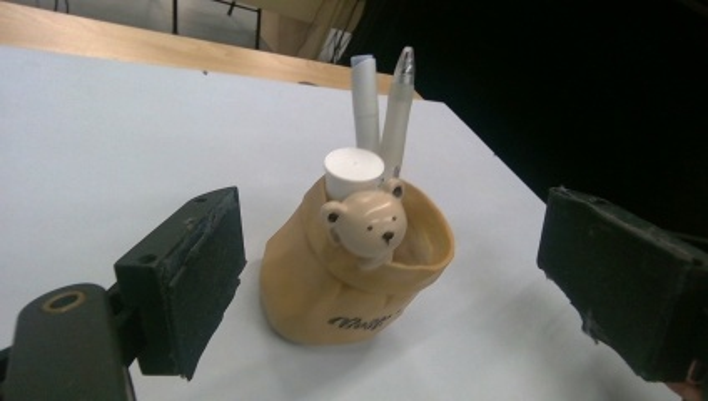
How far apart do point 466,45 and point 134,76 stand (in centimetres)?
117.2

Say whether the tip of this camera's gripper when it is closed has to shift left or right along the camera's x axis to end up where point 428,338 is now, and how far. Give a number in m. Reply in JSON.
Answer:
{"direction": "right", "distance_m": 0.039}

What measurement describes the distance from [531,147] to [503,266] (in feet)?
2.966

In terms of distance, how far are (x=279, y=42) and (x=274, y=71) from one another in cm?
176.7

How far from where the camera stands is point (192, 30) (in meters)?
1.838

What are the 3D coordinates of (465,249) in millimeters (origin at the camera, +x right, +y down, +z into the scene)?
(103, 46, 330)

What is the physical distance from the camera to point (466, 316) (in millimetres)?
268

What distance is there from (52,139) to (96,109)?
0.133ft

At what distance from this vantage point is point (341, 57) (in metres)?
1.599

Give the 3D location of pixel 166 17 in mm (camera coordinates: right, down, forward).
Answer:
(-932, -910, 1795)

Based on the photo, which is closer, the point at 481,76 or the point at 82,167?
the point at 82,167

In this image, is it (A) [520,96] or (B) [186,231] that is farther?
(A) [520,96]

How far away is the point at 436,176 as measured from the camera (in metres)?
0.408

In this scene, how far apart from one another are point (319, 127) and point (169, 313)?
31.0cm

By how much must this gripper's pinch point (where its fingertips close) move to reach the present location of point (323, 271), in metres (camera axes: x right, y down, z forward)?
(-0.024, 0.025, 0.047)

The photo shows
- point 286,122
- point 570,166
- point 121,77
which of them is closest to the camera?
point 121,77

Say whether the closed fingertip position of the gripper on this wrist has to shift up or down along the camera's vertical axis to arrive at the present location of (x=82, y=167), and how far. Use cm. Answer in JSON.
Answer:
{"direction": "up", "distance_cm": 2.5}

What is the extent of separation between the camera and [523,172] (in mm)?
1142

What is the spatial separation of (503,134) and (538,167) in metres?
0.155

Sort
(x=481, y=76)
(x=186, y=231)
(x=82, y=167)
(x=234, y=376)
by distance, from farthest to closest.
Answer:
1. (x=481, y=76)
2. (x=82, y=167)
3. (x=234, y=376)
4. (x=186, y=231)

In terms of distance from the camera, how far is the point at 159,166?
0.231 meters

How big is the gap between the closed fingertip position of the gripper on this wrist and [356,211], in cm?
2.4

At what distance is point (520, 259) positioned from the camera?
1.198ft

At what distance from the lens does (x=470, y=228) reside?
36.2 cm

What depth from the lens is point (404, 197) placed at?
0.682 feet

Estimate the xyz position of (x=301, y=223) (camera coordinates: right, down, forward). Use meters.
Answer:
(-0.024, 0.011, 0.173)
